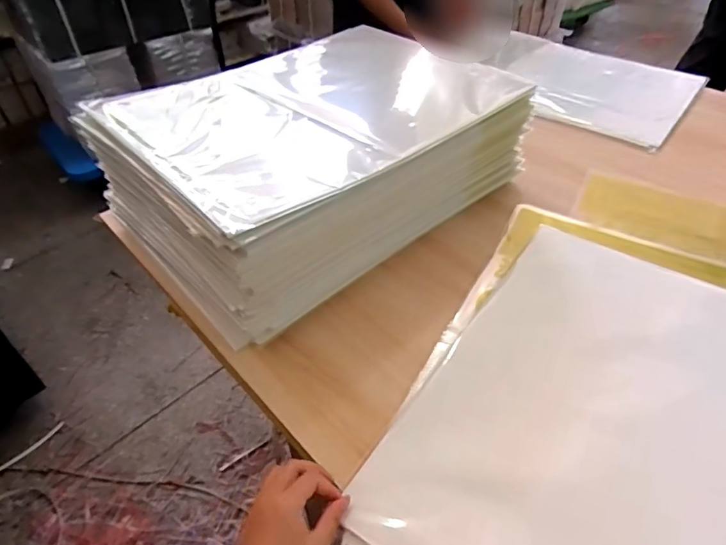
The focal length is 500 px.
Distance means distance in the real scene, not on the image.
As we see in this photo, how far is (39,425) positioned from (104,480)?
240 millimetres

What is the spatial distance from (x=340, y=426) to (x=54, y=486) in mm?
1030

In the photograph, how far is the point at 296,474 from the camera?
1.502ft

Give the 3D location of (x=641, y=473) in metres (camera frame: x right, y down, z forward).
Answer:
(0.292, 0.210, 0.519)

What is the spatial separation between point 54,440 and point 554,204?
132.8 centimetres

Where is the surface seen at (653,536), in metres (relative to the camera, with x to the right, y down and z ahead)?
(0.280, 0.254, 0.478)

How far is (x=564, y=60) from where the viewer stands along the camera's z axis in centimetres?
117.5

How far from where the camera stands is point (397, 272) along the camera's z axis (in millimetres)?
691

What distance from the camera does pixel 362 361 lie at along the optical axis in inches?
23.79

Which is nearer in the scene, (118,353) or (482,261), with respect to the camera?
(482,261)

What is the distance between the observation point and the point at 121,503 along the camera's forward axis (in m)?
1.18

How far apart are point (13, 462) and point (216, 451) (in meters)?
0.50

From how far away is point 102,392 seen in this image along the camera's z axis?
139.3 centimetres

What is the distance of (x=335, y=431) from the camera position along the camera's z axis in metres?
0.53

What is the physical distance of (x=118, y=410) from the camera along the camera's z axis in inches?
54.19

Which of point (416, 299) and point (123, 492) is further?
point (123, 492)

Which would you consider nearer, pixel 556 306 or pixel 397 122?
pixel 556 306

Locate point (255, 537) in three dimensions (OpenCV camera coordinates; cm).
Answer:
(-9.1, 22.6, 42.2)

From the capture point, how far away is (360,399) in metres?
0.56

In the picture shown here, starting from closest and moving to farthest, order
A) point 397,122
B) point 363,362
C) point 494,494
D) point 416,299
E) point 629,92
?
point 494,494
point 363,362
point 416,299
point 397,122
point 629,92

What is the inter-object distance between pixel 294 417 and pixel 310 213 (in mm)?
222

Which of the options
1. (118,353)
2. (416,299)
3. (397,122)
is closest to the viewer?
(416,299)

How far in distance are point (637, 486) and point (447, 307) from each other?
0.28 meters
